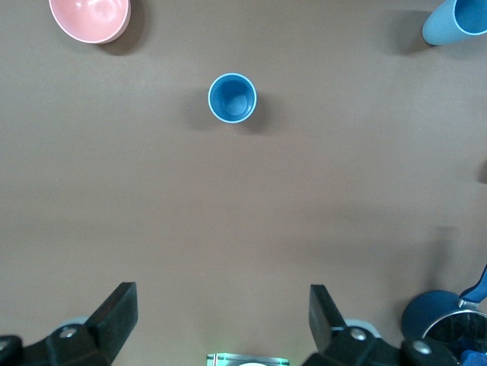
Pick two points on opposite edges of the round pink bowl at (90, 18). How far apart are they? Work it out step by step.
True size ≈ 12.2 cm
Opposite edges: (56, 22), (128, 22)
Size in the image = 128 - 56 = 72 px
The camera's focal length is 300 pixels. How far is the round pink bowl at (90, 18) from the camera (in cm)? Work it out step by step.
Depth = focal length * true size / size in the image = 300 * 12.2 / 72 = 50.8 cm
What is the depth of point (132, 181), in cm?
61.4
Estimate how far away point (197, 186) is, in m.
0.615
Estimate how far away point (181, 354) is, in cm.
70.2
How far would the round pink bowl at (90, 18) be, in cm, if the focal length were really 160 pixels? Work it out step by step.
Depth = focal length * true size / size in the image = 160 * 12.2 / 72 = 27.1 cm
